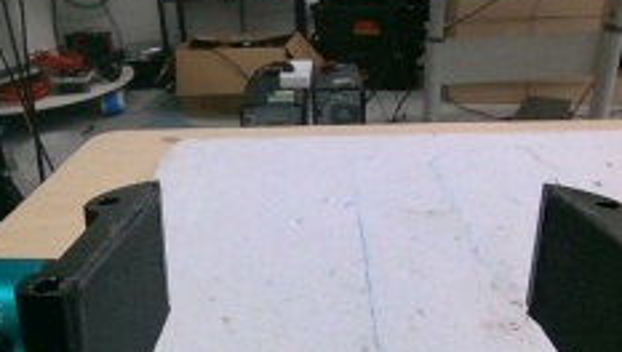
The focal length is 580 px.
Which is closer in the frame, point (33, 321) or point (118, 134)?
point (33, 321)

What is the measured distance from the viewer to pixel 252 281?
0.268m

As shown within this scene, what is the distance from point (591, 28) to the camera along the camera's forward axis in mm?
2330

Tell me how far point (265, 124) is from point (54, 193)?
3.845ft

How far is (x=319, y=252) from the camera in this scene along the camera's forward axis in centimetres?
28.9

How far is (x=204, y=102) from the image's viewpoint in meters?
2.645

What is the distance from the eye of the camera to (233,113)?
103.60 inches

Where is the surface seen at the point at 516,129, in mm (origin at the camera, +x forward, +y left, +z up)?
(462, -161, 37)

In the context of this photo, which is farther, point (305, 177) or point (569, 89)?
point (569, 89)

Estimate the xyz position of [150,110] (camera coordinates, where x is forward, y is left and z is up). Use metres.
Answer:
(2.776, 0.774, 0.313)

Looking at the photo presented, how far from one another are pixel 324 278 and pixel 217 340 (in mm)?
61

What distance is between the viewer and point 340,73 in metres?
1.906

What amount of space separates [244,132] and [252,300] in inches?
9.62

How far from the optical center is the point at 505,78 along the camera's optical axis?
76.66 inches

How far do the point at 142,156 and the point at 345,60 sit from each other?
251.3cm

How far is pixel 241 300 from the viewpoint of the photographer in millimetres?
253

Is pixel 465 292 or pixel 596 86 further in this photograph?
pixel 596 86

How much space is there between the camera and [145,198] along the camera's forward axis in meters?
0.104

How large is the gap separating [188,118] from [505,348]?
99.62 inches

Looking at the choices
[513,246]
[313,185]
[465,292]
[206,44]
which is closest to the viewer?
[465,292]

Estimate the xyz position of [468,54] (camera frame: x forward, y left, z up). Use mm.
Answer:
(1885, -502, 389)

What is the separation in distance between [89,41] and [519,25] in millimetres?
2113

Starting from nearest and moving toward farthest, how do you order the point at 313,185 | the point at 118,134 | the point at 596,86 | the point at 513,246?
the point at 513,246, the point at 313,185, the point at 118,134, the point at 596,86
